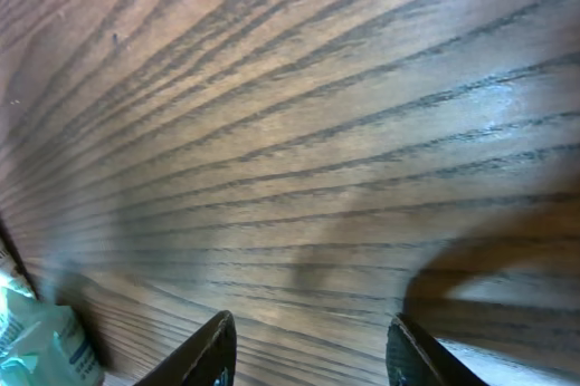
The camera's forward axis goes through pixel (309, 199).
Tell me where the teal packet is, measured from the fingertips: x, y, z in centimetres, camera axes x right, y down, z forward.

(-15.2, 5.2, 10.8)

